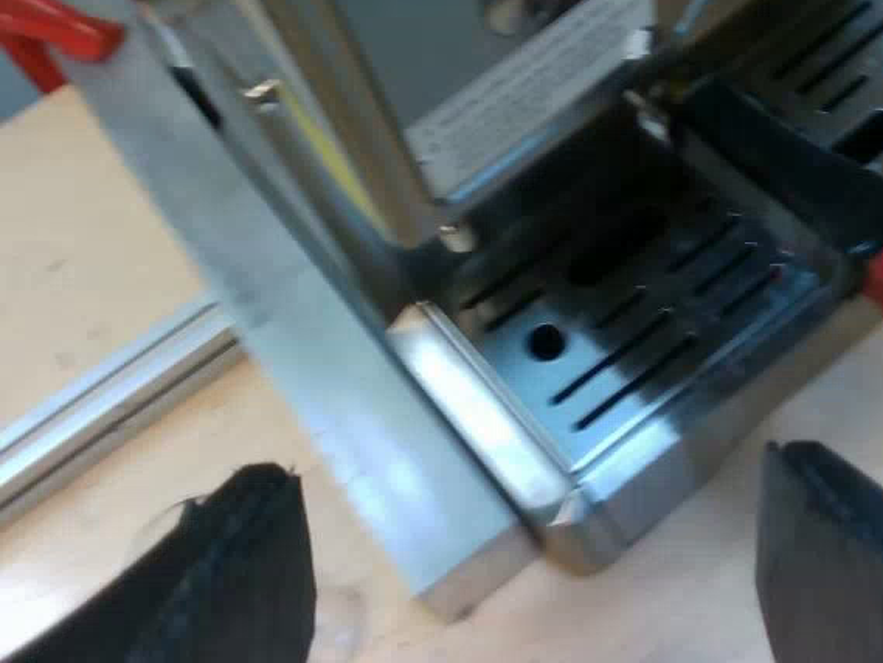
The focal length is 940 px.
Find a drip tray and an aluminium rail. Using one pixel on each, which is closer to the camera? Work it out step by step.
Drip tray: at (623, 337), depth ≈ 39.7 cm
Aluminium rail: at (93, 407), depth ≈ 46.9 cm
Depths: 39.7 < 46.9
Answer: drip tray
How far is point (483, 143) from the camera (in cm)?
21.6
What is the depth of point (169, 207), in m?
0.491
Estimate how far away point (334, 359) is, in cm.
42.4
